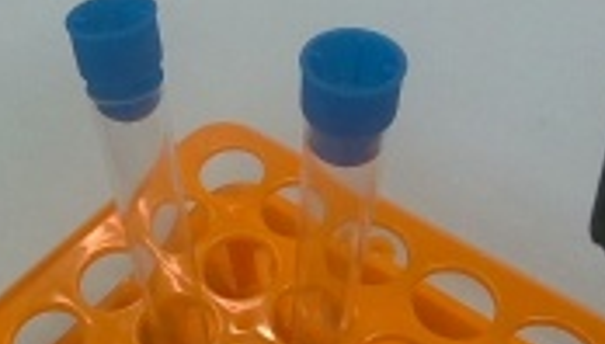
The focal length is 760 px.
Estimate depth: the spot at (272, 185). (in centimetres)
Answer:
20.6 centimetres
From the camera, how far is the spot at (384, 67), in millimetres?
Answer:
123 millimetres
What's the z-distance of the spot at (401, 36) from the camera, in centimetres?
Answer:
32.2 centimetres
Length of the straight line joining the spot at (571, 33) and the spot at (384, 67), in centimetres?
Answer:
22.0 centimetres
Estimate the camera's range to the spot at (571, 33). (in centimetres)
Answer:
31.8 centimetres
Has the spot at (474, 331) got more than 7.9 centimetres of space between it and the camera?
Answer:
yes
